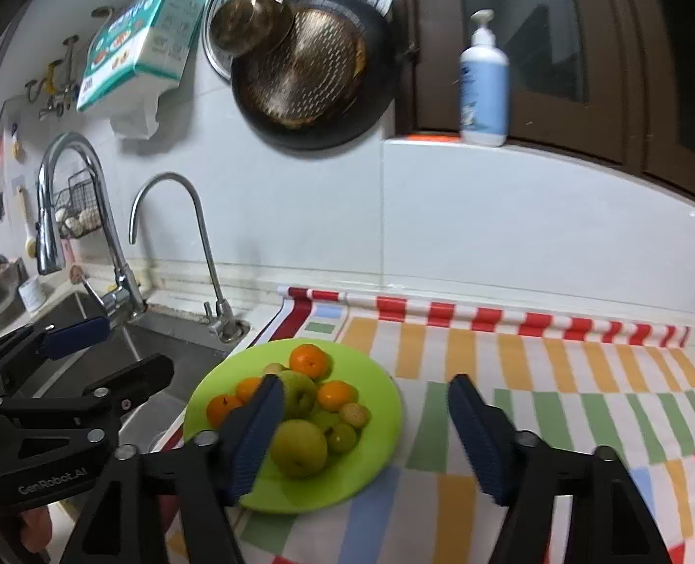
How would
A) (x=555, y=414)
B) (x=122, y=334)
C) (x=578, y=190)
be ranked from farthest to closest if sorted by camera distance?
(x=122, y=334) > (x=578, y=190) > (x=555, y=414)

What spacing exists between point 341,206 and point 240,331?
9.47 inches

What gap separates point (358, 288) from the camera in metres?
0.432

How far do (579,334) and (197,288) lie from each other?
0.659 metres

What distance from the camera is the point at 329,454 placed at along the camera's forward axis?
0.234 metres

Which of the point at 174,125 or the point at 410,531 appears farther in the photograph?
the point at 174,125

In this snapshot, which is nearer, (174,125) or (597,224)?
(597,224)

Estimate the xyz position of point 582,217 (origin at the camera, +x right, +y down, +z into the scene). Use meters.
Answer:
(0.302, -0.089, 0.295)

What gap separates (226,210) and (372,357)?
322 millimetres

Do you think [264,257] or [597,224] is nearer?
[597,224]

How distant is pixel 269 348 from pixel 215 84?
1.301ft

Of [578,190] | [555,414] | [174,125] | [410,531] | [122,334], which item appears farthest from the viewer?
[122,334]

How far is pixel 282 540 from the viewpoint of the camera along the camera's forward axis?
0.163 meters

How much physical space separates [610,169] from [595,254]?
0.135 meters

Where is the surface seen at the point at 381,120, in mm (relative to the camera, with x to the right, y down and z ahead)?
(39, -199, 330)

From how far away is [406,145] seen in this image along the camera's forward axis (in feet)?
1.093

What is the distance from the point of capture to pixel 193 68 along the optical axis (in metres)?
0.346

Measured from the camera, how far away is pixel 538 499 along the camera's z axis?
4.5 centimetres

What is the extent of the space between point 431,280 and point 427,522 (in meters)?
0.306

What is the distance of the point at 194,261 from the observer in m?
0.526

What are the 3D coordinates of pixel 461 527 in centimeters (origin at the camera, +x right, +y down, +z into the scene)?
(8.6, 19.1, 16.3)

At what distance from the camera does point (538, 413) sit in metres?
0.251

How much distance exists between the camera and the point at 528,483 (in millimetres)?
51
